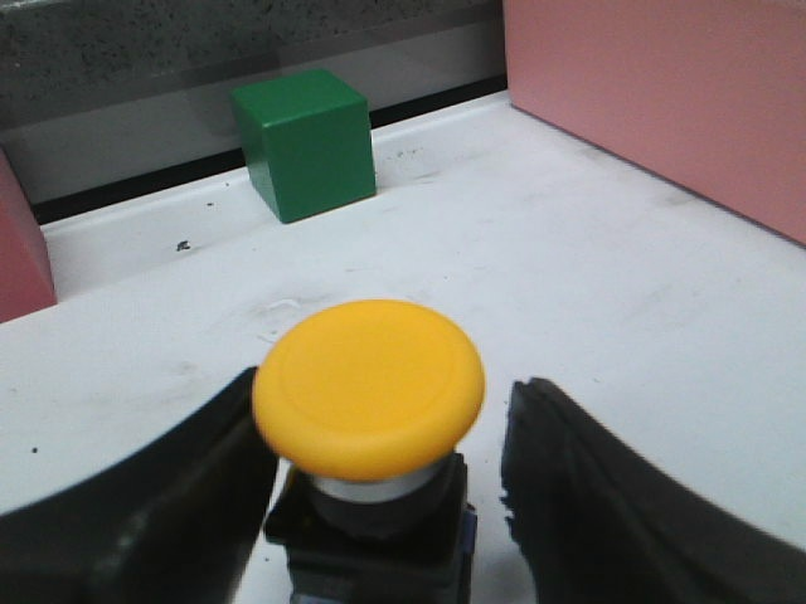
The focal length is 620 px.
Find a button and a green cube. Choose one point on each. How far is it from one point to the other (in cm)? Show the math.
Button: at (368, 393), depth ≈ 9.6 cm
Green cube: at (304, 122), depth ≈ 25.9 cm
Gap across the image ≈ 9.0 cm
Depth gap = 25.9 − 9.6 = 16.3 cm
Distance = √(gap across the image² + depth gap²) = √(9.0² + 16.3²) = 18.6 cm
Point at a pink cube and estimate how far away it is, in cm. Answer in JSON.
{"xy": [686, 87], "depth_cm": 25.2}
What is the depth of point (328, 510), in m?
0.10
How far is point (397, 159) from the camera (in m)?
0.33
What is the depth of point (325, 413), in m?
0.09
